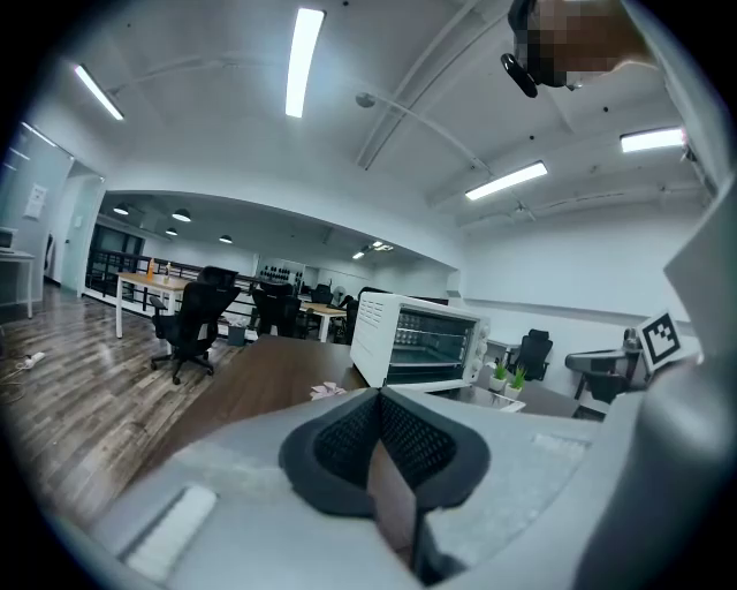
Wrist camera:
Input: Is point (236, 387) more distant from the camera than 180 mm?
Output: yes
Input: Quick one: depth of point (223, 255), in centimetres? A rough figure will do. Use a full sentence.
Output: Point (223, 255) appears at a camera distance of 298 cm.
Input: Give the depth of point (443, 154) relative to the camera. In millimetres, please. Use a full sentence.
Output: Measured from the camera, point (443, 154) is 1818 mm away.
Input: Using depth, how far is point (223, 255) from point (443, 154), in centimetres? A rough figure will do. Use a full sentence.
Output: The vector from point (223, 255) to point (443, 154) has a length of 432 cm.
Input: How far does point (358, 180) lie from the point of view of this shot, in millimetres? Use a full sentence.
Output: The camera sees point (358, 180) at a depth of 2321 mm.
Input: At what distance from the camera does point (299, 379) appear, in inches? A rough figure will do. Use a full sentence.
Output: Point (299, 379) has a depth from the camera of 16 in.
